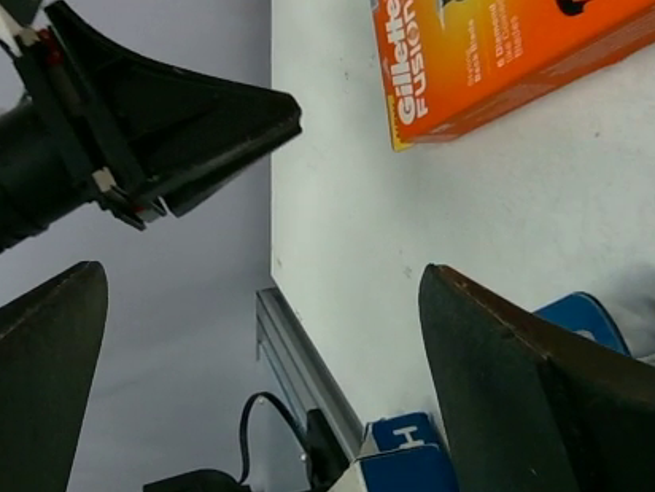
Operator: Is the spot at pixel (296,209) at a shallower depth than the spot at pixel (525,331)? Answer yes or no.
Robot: No.
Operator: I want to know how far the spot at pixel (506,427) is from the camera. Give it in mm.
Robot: 100 millimetres.
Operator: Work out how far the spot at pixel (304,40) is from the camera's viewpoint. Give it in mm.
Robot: 474 millimetres.
